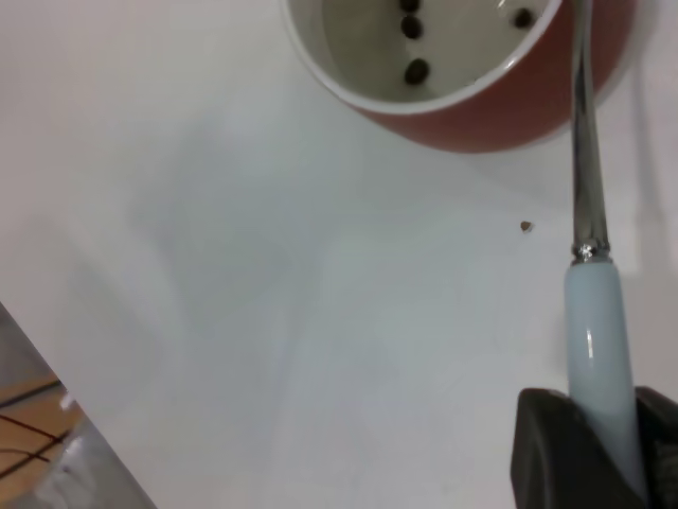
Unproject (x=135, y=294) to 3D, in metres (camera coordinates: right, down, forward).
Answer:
(-0.102, 0.018, 0.334)

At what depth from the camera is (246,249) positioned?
0.298 meters

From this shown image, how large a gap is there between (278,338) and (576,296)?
0.198 metres

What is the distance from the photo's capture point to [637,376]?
228 mm

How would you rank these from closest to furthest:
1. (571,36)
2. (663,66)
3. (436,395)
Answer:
(571,36), (663,66), (436,395)

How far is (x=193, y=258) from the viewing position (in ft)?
1.027

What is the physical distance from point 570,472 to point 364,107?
10.4cm

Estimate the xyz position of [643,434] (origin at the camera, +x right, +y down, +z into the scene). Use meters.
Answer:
(0.054, 0.030, 0.114)

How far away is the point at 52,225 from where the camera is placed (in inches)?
14.00

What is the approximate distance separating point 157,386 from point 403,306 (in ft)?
0.476

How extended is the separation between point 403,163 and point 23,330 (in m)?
0.250

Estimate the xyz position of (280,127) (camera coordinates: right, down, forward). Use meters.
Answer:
(-0.023, -0.058, 0.282)

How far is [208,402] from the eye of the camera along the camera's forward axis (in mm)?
320

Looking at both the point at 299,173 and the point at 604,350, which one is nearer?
the point at 604,350

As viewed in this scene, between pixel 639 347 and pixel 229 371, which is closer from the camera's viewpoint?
pixel 639 347

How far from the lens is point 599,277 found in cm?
11.1

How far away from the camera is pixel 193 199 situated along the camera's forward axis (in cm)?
30.9

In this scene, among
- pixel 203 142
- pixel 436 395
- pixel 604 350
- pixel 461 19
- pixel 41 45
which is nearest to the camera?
pixel 604 350

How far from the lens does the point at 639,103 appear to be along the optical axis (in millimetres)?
216

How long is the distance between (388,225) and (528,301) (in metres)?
0.062

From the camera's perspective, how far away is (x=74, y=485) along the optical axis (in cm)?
74.3

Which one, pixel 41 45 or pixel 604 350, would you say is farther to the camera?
pixel 41 45

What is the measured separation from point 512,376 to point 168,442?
18.2cm
